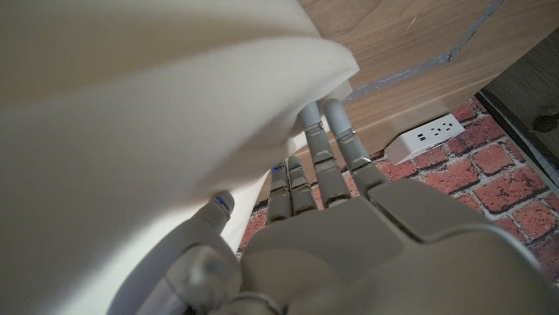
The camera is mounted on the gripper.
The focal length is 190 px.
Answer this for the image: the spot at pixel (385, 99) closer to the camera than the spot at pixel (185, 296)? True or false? false
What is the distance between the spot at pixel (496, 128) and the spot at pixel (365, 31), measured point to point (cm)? 63.7 cm
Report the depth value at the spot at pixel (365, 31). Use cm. 14.1 cm
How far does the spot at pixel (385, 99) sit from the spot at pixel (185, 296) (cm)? 27.7 cm
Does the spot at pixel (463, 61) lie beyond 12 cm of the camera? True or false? true
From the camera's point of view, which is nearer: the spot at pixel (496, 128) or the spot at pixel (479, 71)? the spot at pixel (479, 71)
